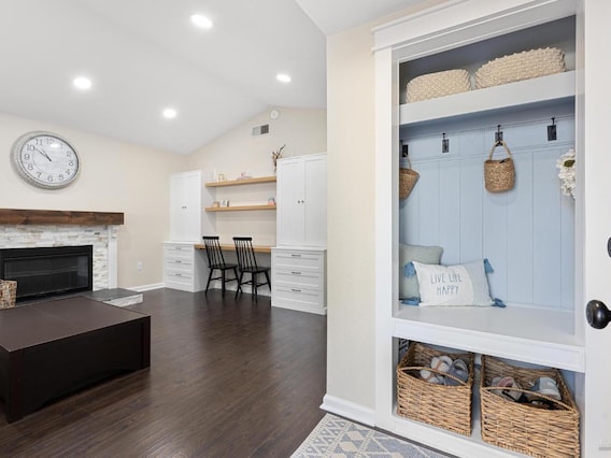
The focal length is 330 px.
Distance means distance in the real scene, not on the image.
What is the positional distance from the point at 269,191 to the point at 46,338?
368 cm

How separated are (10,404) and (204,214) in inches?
158

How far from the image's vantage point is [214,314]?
13.4 feet

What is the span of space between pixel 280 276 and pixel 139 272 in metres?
2.60

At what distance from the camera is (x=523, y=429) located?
1.53 metres

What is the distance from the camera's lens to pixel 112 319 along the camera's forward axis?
243 cm

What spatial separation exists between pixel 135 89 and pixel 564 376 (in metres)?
4.95

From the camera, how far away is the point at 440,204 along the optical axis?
2212 millimetres

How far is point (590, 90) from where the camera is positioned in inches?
53.5

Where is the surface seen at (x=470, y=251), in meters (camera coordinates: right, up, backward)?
(1.05, -0.14, -2.13)

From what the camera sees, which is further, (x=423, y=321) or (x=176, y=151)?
(x=176, y=151)

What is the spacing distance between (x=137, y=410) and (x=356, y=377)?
1350 mm

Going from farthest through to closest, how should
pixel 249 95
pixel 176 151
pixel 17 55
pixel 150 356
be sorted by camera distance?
1. pixel 176 151
2. pixel 249 95
3. pixel 17 55
4. pixel 150 356

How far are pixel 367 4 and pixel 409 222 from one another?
4.37 feet

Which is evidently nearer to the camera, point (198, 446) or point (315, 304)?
point (198, 446)

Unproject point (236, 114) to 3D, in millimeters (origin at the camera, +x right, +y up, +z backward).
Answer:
(-1133, 1857, -5270)

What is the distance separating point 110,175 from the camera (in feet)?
16.5

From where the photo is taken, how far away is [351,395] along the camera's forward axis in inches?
76.3

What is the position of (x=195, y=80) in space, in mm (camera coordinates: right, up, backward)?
(-1432, 1926, -4183)

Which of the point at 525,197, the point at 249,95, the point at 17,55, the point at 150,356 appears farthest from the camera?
the point at 249,95

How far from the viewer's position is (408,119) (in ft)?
6.25

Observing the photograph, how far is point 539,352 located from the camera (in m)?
1.46
